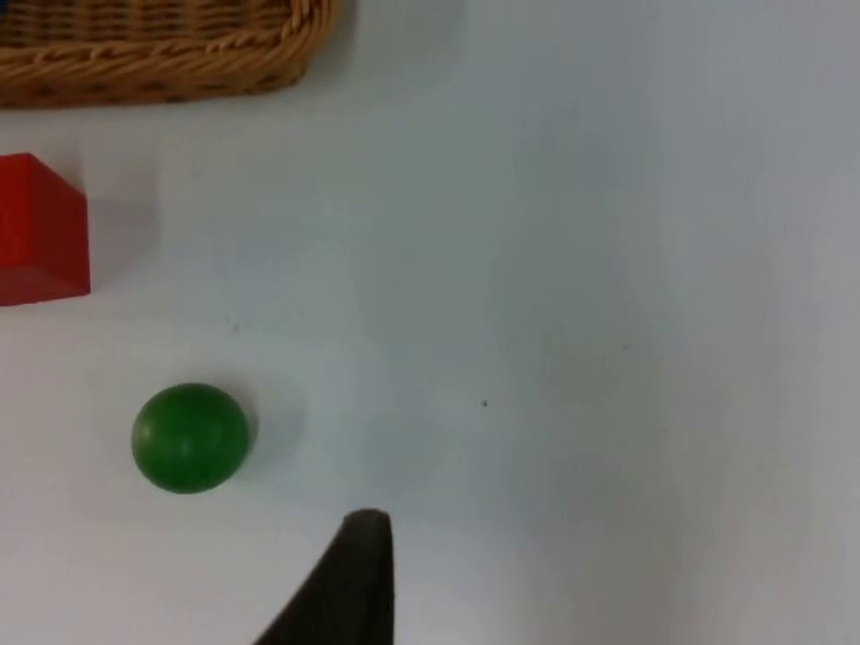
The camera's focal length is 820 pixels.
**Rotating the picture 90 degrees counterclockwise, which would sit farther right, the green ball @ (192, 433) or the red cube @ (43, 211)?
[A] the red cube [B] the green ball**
B

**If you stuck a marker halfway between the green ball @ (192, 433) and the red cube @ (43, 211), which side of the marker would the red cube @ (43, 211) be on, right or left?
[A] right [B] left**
B

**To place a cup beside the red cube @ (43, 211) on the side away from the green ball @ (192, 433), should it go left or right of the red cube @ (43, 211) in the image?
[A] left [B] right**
A

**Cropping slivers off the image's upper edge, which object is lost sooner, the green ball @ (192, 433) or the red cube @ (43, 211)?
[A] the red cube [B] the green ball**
A

